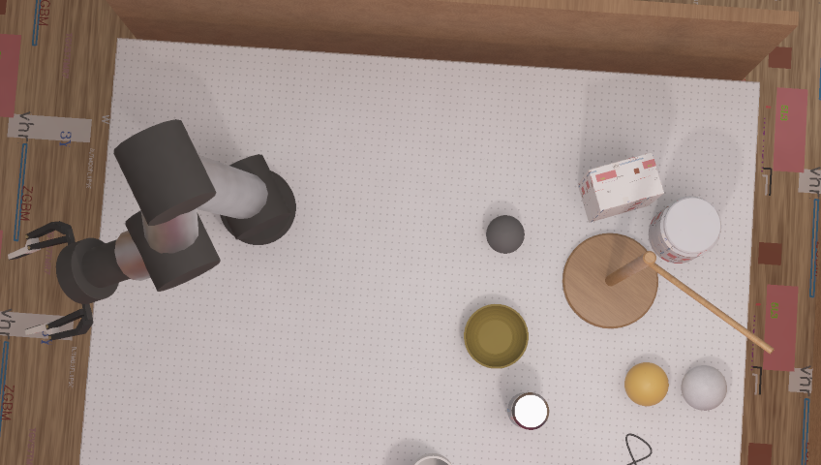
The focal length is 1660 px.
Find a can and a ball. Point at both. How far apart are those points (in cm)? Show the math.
Can: pixel (528, 411), depth ≈ 234.8 cm
Ball: pixel (704, 387), depth ≈ 241.7 cm
Difference across the image ≈ 26.2 cm
Depth difference = 241.7 - 234.8 = 6.9 cm
Straight-line distance = sqrt(difference across the image^2 + depth difference^2) = sqrt(26.2^2 + 6.9^2) = 27.1 cm
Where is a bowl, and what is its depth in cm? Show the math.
Location: (496, 336)
Opposite edges: (464, 336), (528, 336)
Span in pixels = 528 - 464 = 64 px
True span ≈ 9.5 cm
Depth = focal length * true span / span in pixels = 1660 * 9.5 / 64 = 246.4 cm
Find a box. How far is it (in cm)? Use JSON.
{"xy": [620, 187], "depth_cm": 234.5}
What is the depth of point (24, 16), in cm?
325.5
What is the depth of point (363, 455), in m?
2.476
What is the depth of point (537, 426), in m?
2.347
